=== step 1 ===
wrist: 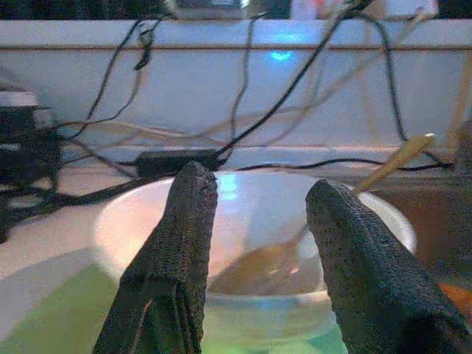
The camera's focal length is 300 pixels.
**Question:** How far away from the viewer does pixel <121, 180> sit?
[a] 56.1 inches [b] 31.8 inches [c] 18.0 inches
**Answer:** [c]

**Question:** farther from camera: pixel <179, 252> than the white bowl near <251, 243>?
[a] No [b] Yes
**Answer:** [a]

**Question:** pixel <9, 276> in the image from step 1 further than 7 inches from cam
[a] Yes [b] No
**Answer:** [a]

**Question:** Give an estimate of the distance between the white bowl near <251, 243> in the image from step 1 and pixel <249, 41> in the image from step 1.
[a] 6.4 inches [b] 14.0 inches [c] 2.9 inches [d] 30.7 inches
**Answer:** [b]

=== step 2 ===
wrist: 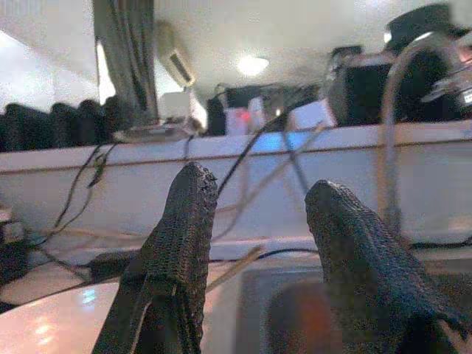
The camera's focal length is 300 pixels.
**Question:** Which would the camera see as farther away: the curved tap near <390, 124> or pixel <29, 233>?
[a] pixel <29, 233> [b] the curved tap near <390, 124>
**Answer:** [a]

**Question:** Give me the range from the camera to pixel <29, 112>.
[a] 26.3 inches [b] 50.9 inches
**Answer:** [a]

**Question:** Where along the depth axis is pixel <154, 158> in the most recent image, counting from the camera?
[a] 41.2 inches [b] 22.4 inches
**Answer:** [b]

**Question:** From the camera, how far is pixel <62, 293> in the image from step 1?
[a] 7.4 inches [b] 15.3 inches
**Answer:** [a]

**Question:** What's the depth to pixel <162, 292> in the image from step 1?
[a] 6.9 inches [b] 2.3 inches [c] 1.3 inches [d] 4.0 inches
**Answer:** [b]

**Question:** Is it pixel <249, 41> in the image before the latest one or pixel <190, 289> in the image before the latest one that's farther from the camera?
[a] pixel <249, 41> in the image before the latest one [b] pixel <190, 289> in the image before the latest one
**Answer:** [a]

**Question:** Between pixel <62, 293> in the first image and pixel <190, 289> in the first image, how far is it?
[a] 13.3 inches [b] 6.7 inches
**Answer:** [b]

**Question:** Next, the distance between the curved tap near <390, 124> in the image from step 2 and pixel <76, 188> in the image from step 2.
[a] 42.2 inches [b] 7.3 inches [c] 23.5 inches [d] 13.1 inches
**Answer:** [c]

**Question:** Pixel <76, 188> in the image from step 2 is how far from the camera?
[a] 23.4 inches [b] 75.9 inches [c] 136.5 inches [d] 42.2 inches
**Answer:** [a]

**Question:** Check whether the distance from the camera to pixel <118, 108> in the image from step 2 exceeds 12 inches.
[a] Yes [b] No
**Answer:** [a]

